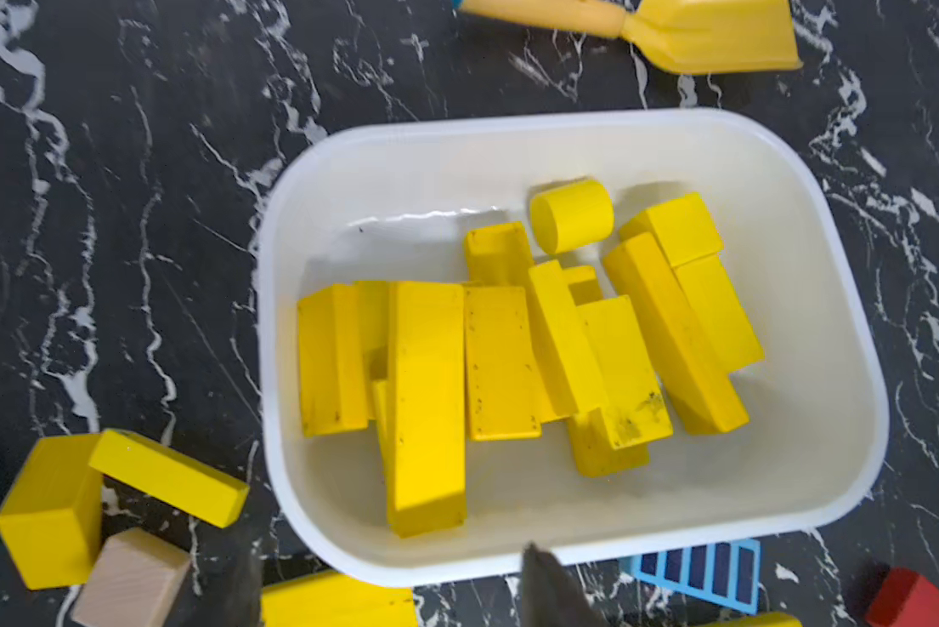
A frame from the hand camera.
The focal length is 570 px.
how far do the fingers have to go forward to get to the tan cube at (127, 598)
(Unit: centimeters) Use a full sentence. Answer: Depth-wise, along the approach, the tan cube at (127, 598) lies in front of the fingers by 7.6cm.
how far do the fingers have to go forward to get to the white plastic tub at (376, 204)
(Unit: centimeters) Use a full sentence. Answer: Depth-wise, along the approach, the white plastic tub at (376, 204) lies in front of the fingers by 19.4cm.
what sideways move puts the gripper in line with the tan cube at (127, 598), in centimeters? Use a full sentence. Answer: To be in line with the tan cube at (127, 598), the fingertips should slide 10.1cm to the left.
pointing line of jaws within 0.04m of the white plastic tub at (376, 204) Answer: yes
